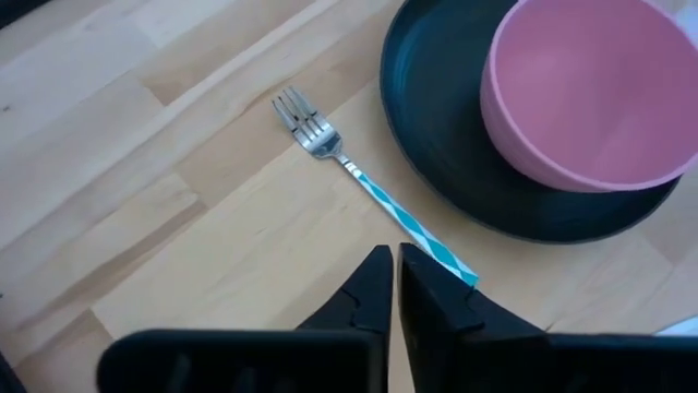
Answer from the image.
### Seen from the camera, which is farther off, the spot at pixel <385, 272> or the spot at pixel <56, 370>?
spot at pixel <56, 370>

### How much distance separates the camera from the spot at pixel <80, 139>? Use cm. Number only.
27.9

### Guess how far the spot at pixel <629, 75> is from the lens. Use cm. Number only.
26.6

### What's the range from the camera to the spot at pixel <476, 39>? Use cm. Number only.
31.1

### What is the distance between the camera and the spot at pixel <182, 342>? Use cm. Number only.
3.5

